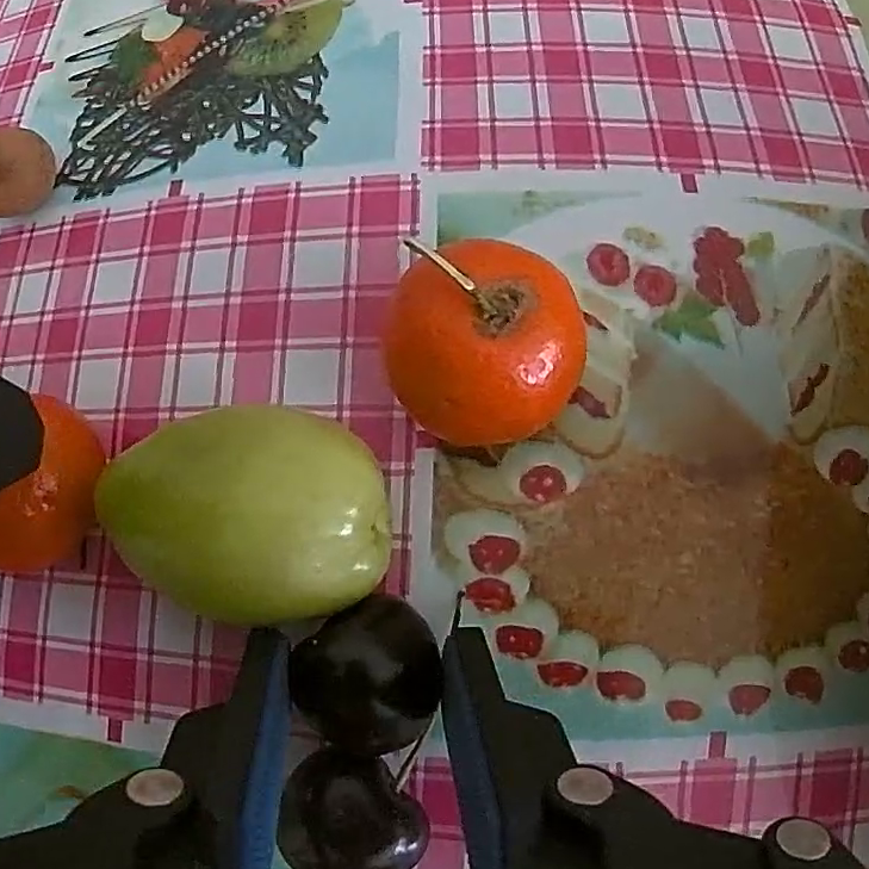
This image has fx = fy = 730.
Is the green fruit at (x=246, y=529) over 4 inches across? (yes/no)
no
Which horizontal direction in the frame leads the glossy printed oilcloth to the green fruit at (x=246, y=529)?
left
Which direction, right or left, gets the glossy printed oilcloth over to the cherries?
left
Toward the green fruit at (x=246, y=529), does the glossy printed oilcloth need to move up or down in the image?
down
